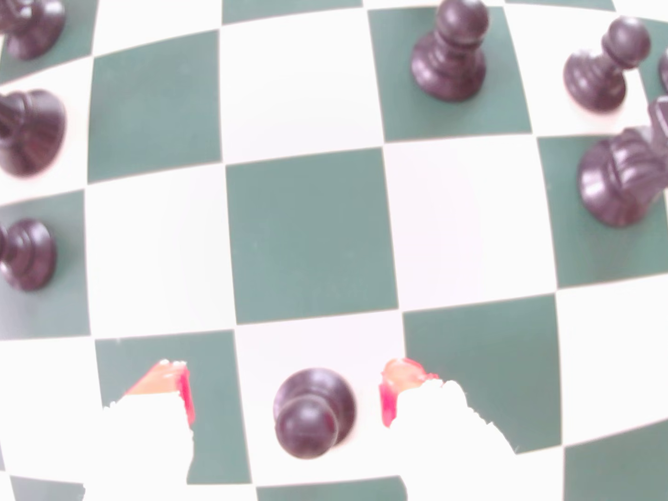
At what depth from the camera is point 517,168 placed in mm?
130

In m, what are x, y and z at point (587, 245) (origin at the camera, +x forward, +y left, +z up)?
(0.128, -0.062, 0.002)

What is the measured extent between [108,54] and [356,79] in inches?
2.71

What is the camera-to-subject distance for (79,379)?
0.422 feet

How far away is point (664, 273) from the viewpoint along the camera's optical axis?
0.13 meters

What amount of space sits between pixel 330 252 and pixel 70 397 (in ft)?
0.25

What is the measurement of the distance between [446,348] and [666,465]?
75 millimetres

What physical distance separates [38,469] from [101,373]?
3.8 cm

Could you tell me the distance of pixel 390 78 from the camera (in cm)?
13.4

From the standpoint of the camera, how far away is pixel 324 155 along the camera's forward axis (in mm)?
132

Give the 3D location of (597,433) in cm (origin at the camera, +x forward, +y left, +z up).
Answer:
(12.2, -6.6, -4.5)

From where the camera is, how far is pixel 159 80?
0.14 m

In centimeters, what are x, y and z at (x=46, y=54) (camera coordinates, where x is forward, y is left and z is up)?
(14.0, 8.5, 5.9)

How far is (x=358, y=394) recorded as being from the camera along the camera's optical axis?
0.412 feet

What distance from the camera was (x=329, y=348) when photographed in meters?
0.13

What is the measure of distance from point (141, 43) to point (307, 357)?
3.68 inches

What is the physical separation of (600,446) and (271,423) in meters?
0.08

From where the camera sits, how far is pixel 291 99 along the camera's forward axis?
134 millimetres
